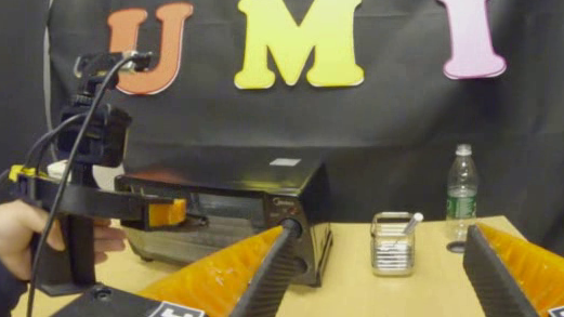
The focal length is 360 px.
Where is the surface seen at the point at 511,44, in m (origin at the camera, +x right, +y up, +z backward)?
(0.587, 0.322, -0.710)

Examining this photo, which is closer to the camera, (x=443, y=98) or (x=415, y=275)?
(x=415, y=275)

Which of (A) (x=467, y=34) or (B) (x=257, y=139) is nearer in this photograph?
(A) (x=467, y=34)

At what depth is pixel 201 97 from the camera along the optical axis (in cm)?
96.7

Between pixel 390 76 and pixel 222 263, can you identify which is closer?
pixel 222 263

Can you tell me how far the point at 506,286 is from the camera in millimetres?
90

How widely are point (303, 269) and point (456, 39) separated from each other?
0.716 metres

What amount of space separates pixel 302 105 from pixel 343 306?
1.928ft

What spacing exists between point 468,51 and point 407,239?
0.566m

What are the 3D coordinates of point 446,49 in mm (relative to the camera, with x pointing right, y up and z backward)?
(411, 310, -766)

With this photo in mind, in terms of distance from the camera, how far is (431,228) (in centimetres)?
73.4

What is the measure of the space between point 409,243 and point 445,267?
87mm

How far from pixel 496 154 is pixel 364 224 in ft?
1.294

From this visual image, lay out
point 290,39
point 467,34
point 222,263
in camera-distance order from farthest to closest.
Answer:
1. point 290,39
2. point 467,34
3. point 222,263

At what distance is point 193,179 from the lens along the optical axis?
567mm

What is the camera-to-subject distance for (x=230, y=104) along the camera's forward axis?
3.142 feet

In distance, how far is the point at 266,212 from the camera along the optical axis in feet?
1.647

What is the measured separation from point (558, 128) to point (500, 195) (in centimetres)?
26.1

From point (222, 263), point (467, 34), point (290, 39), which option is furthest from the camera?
point (290, 39)

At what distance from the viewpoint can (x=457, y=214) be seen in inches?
24.47

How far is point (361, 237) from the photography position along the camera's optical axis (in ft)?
2.457

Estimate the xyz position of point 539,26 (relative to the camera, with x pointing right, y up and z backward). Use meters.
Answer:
(0.679, 0.386, -0.677)

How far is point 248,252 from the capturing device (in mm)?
142
